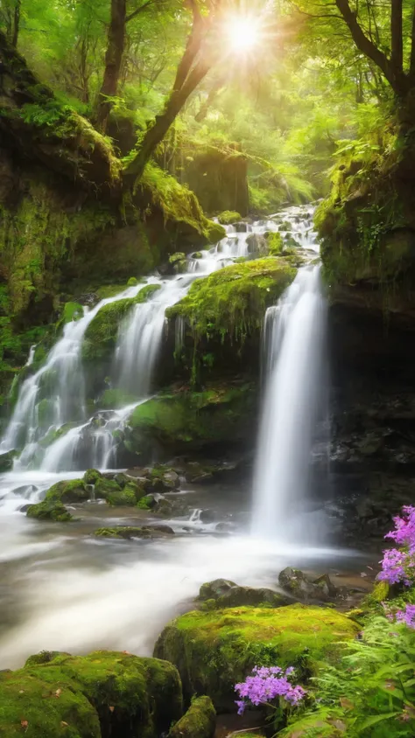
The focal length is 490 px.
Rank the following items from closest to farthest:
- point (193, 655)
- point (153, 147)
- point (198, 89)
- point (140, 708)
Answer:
point (140, 708)
point (193, 655)
point (153, 147)
point (198, 89)

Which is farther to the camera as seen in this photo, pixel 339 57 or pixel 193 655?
pixel 339 57

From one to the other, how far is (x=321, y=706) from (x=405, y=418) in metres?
8.36

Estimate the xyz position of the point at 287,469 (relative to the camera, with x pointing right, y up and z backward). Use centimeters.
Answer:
(168, -213, -1027)

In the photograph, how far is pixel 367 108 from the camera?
26.4 feet

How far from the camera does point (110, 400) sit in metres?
13.9

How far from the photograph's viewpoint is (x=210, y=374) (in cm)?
1260

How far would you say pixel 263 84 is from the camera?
22484 mm

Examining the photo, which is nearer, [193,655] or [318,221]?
[193,655]

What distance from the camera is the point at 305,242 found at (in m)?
17.7

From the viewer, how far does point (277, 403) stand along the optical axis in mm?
10852

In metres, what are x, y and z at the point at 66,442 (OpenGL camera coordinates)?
(-3.66, -1.93, -12.73)

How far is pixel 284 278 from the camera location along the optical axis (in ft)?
37.2

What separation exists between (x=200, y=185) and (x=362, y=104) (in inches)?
593

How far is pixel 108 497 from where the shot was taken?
33.1ft

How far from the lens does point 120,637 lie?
4.66 metres

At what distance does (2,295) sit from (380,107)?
47.0ft

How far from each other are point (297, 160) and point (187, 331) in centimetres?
2251

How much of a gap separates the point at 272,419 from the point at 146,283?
8.58 meters

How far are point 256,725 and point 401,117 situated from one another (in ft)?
25.4

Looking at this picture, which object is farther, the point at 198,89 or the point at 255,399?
the point at 198,89

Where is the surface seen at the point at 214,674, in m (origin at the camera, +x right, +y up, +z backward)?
(0.05, -2.21, -3.53)

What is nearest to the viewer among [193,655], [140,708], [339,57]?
[140,708]
